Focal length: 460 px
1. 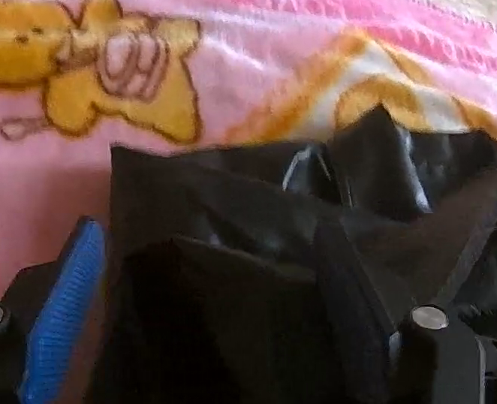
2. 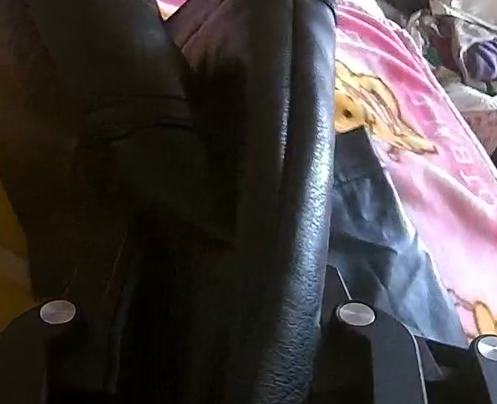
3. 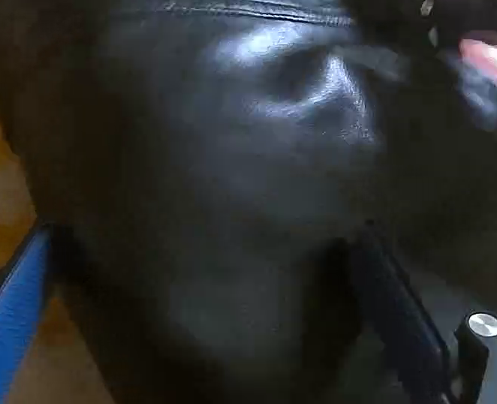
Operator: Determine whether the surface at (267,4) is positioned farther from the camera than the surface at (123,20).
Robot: Yes
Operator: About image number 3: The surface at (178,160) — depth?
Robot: Around 11.1 cm.
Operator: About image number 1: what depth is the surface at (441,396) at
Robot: 6.3 cm, roughly.
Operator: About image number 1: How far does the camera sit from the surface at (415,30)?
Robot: That's 53.3 cm.
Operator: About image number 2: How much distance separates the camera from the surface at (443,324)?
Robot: Maybe 33.5 cm.
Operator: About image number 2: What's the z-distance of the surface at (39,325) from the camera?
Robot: 7.7 cm from the camera.
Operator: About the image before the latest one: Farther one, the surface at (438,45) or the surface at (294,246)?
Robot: It's the surface at (438,45).
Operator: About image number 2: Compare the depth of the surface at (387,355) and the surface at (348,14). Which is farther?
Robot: I'd go with the surface at (348,14).
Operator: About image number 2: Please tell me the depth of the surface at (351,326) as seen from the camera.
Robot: Looks like 8.2 cm.
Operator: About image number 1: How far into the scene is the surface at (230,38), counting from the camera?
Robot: The depth is 39.9 cm.
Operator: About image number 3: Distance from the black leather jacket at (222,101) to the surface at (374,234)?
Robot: Best guess: 5.3 cm.
